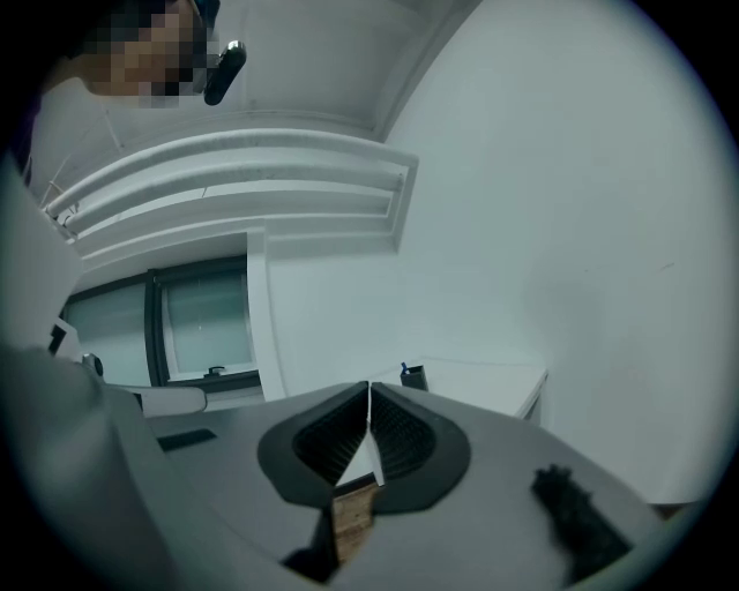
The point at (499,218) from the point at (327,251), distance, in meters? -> 0.987 m
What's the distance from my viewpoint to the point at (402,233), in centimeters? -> 125.7 cm
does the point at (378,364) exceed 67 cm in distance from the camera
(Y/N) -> Y
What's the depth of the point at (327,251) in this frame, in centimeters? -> 113.3 cm
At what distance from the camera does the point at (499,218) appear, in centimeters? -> 60.7 cm
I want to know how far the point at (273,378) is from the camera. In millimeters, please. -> 803 mm
